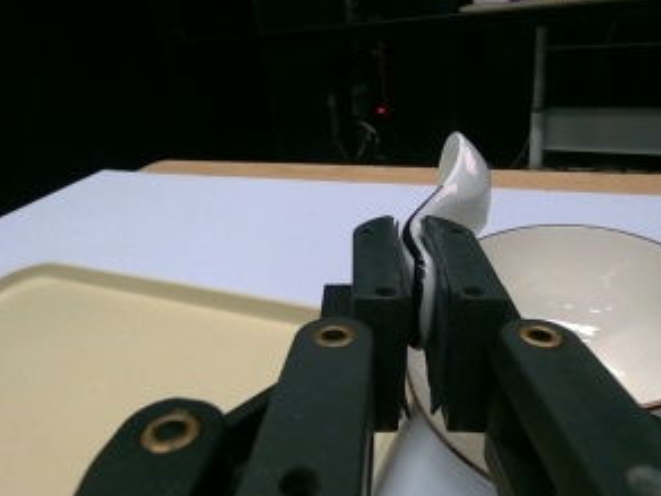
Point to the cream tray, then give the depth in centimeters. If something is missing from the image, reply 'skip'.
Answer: (23, 343), 35.6 centimeters
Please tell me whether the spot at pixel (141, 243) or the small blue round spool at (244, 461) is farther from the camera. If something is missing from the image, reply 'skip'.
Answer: skip
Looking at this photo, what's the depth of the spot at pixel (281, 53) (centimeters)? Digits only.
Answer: 158.2
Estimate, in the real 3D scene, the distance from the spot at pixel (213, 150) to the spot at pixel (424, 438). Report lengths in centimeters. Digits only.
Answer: 143.0
